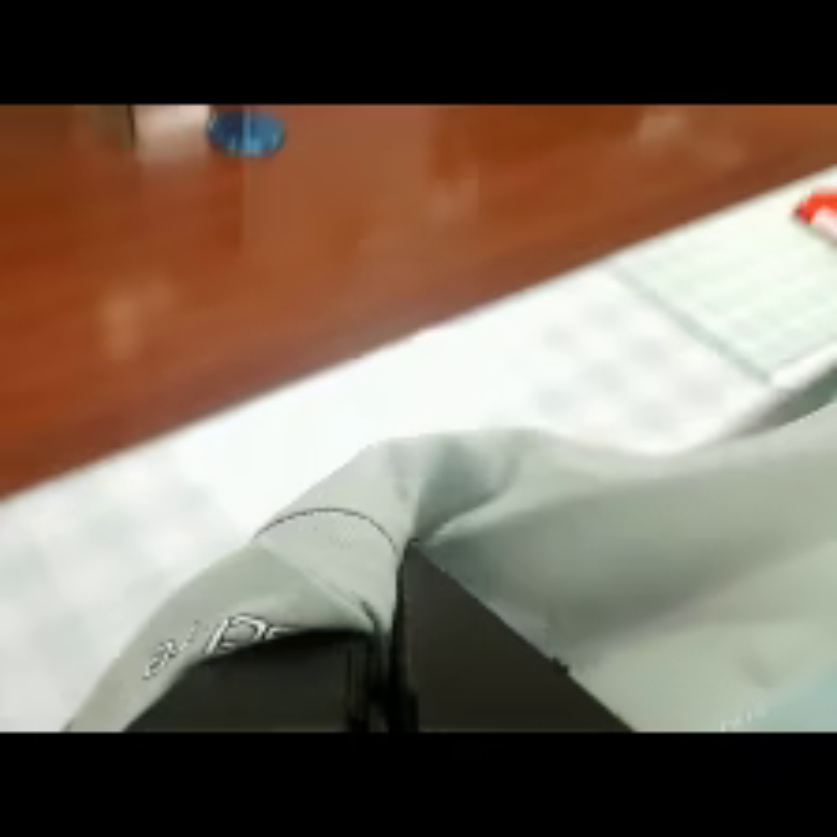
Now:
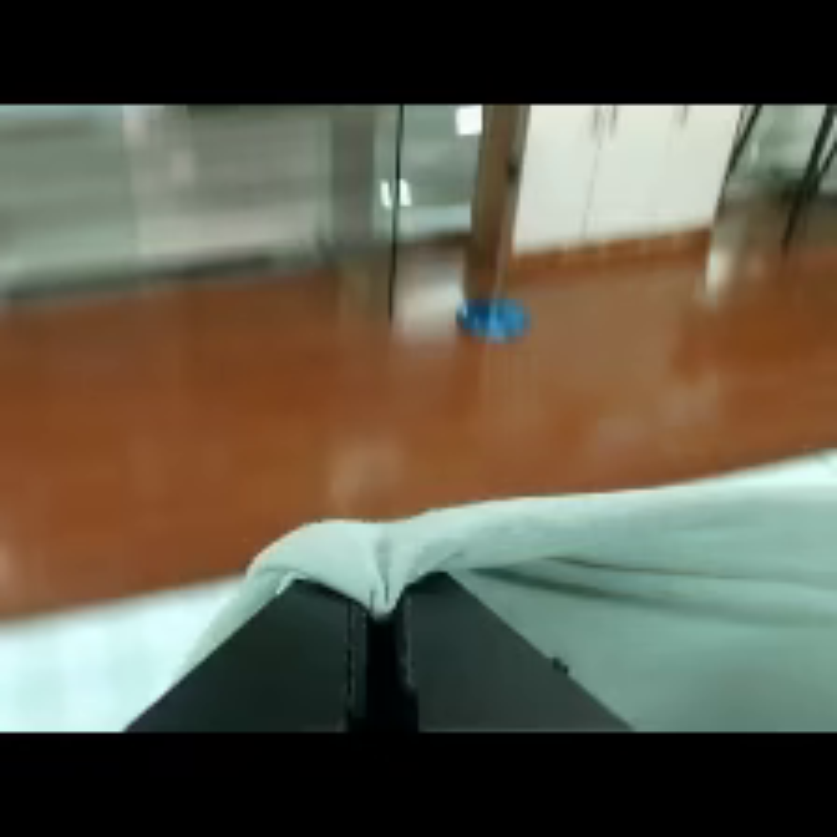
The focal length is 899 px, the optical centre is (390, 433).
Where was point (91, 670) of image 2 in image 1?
out of view
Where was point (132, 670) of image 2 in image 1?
out of view
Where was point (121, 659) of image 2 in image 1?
out of view
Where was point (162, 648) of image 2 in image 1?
out of view
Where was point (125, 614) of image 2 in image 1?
out of view
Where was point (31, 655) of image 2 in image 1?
out of view
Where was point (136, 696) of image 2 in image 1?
out of view
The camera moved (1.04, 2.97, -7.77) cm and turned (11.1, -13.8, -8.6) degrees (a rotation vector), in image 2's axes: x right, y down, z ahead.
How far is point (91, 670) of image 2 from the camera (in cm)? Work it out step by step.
In image 1: out of view, so can't triangulate
Depth by eye ≈ 82.6 cm
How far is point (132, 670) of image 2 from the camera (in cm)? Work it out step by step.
In image 1: out of view, so can't triangulate
Depth by eye ≈ 82.8 cm
